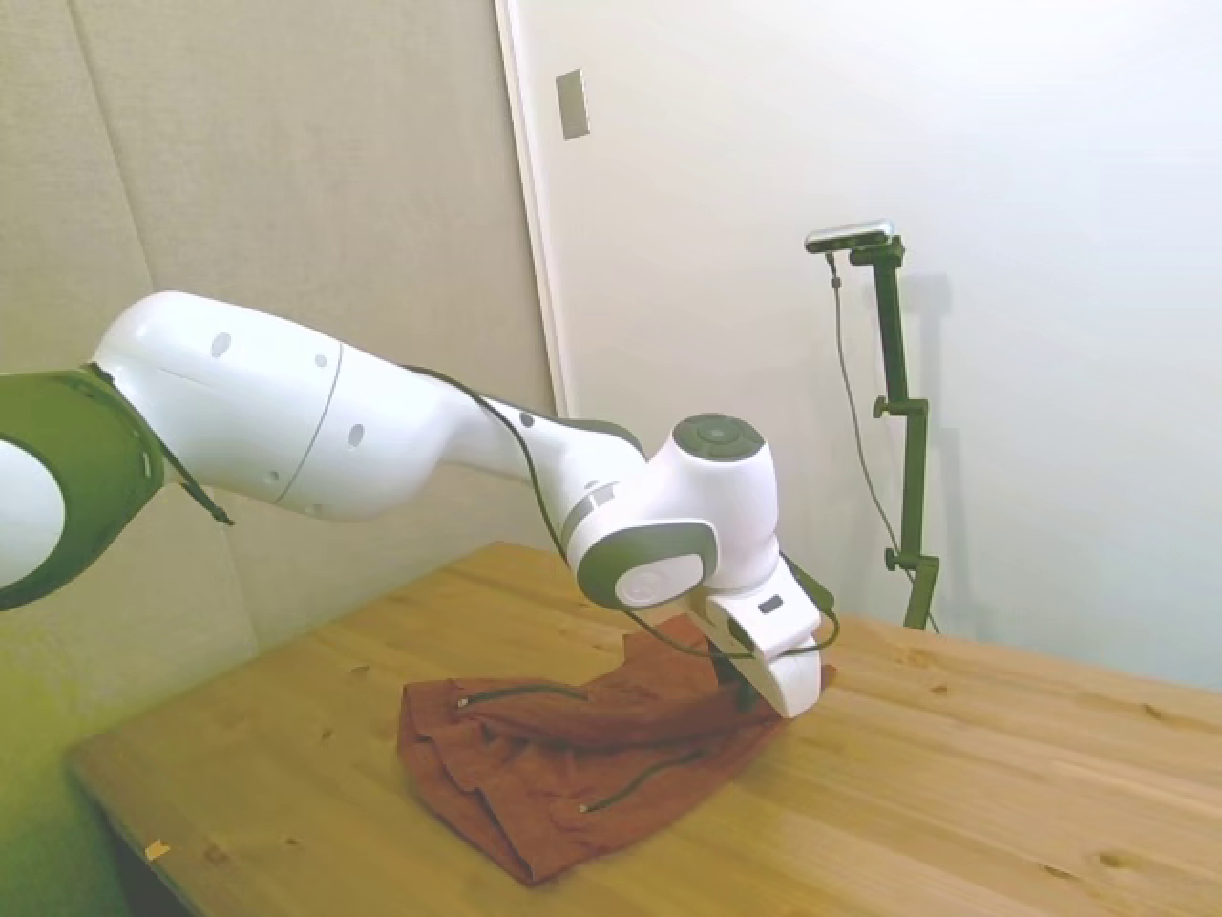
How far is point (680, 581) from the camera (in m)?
0.56
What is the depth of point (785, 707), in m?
0.63
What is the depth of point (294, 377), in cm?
41.1
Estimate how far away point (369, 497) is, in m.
0.44
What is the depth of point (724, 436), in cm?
55.9
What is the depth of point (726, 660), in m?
0.75
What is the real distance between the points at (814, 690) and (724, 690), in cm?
16.2
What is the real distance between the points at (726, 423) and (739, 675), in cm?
27.5
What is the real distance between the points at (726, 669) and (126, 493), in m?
0.57
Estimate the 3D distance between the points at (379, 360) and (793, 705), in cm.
43.1
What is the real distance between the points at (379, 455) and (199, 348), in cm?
10.6
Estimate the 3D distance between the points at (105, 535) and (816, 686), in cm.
52.0
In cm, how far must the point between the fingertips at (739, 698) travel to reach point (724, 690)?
1.7
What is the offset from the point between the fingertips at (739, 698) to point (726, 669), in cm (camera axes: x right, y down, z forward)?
-1.6, -3.4, -1.5
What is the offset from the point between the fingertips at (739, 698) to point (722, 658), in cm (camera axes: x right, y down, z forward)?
-2.2, -4.9, -2.9
